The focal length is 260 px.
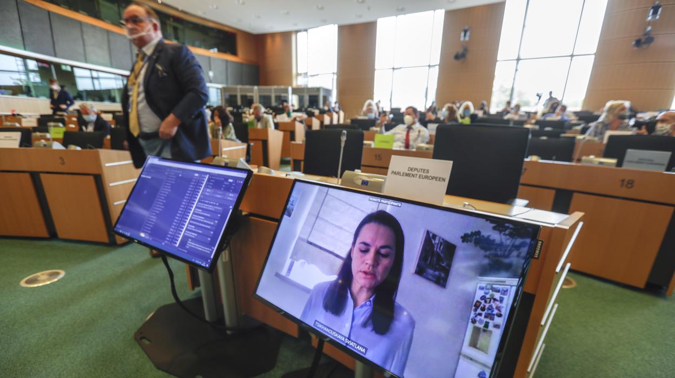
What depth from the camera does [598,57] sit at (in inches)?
304

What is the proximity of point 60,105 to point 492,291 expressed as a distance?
939 cm

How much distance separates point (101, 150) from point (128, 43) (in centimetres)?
1066

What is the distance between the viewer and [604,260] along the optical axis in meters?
1.92

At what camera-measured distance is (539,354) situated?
1.18 metres

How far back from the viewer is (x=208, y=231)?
865 mm

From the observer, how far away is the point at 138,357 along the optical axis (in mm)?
1246

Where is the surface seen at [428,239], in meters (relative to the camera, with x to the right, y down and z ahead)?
(0.17, 0.10, 0.50)

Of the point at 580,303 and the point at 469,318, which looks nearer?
the point at 469,318

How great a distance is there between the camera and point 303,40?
14.0 meters

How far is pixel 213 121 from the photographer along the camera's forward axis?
13.4 ft

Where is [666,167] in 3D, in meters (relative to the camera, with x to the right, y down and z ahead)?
(2.29, -0.15, 1.83)

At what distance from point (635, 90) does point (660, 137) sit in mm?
8252

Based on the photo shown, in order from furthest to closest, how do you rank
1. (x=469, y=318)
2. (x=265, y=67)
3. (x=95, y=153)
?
(x=265, y=67)
(x=95, y=153)
(x=469, y=318)

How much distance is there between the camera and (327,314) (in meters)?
0.59

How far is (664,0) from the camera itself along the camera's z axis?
6727mm

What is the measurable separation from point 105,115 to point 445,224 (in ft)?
31.2

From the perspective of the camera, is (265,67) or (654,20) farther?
(265,67)

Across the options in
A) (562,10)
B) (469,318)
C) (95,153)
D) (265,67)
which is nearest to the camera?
(469,318)

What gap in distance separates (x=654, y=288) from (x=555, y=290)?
6.19 ft

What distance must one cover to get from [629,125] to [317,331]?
7037 mm

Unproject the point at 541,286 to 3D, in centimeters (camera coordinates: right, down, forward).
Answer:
(53, 25, 68)

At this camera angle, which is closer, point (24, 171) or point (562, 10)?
point (24, 171)
